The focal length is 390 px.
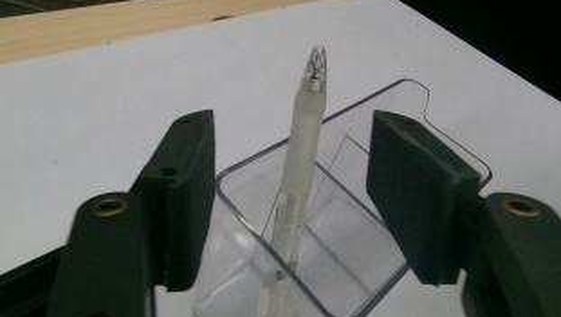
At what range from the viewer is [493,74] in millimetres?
454

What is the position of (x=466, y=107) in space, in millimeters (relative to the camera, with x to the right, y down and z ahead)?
(183, -51, 391)

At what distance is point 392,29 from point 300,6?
0.378ft

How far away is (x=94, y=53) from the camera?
0.31m

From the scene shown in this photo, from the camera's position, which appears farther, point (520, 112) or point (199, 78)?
point (520, 112)

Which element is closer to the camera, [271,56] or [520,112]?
[271,56]

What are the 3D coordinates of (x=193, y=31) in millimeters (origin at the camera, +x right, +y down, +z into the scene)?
(-83, -121, 365)

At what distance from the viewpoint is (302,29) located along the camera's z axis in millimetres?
413

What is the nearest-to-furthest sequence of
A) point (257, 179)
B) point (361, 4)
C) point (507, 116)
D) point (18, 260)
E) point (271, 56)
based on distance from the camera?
point (257, 179) → point (18, 260) → point (271, 56) → point (507, 116) → point (361, 4)

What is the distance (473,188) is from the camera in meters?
0.08

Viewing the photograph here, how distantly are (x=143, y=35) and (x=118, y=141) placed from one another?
0.16 meters

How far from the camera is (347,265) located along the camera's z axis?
0.777ft

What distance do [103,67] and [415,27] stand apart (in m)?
0.37

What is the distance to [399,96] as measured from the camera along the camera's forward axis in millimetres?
204

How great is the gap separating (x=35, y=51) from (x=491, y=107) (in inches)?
17.13

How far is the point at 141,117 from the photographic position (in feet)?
0.91

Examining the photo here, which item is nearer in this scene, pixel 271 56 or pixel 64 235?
pixel 64 235

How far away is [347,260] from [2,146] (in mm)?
223

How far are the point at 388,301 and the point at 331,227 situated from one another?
0.175ft

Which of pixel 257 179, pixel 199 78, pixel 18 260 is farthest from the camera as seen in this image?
pixel 199 78

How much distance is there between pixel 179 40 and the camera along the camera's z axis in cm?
35.1

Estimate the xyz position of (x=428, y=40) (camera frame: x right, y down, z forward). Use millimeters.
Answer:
(179, -144, 473)

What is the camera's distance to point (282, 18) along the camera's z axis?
41.9 cm
